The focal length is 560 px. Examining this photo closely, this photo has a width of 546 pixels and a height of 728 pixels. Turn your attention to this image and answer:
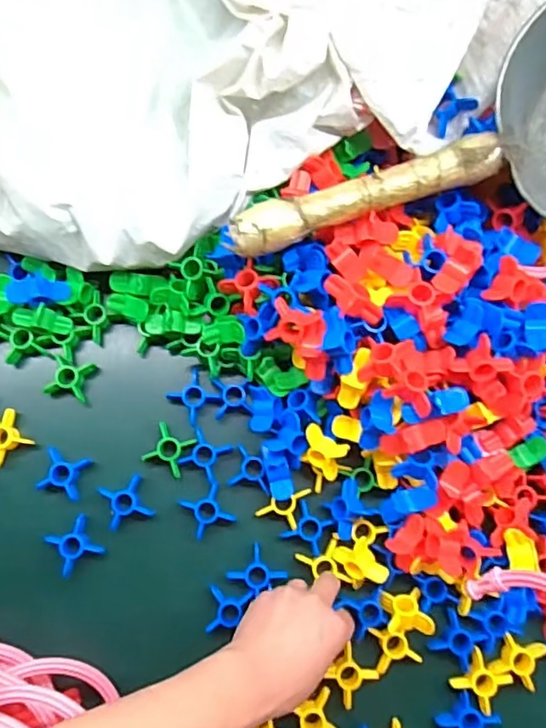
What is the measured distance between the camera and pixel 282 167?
0.525 metres

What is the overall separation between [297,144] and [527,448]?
0.359m

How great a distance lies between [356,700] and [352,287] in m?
0.375

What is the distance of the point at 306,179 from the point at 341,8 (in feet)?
0.450

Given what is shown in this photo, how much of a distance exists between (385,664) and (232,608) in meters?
0.149

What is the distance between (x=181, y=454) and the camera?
0.551 m

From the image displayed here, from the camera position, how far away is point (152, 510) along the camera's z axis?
546mm

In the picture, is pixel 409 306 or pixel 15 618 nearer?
pixel 409 306

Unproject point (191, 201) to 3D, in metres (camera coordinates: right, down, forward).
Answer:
(-0.075, -0.149, 0.516)

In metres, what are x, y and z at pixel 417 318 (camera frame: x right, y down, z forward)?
(0.121, -0.038, 0.471)

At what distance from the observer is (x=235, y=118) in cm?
51.1

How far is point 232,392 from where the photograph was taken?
1.856 ft

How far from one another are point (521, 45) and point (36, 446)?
57.4 cm

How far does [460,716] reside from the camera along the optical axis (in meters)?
0.510

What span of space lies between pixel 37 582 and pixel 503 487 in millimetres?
457

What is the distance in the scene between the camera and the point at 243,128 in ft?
1.694

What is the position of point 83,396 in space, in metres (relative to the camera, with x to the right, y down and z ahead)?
(-0.190, 0.033, 0.565)

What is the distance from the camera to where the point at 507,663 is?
520mm

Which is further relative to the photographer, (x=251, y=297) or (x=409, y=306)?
(x=251, y=297)

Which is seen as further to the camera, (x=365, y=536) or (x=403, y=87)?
(x=365, y=536)

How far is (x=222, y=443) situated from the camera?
569 mm
